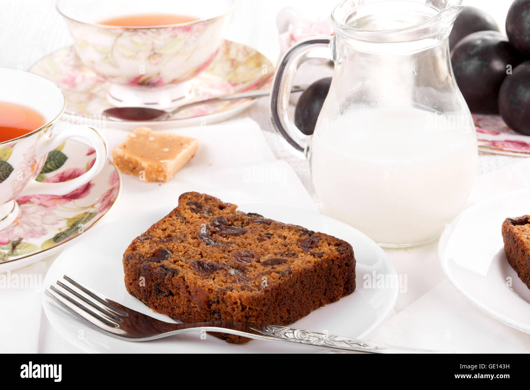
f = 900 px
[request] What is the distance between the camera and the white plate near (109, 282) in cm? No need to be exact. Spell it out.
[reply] Thirty-seven centimetres
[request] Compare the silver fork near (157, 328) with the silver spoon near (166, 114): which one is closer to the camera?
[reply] The silver fork
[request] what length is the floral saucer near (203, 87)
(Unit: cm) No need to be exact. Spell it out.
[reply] Sixteen centimetres
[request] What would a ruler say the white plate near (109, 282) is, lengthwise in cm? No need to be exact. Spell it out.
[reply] Fourteen centimetres
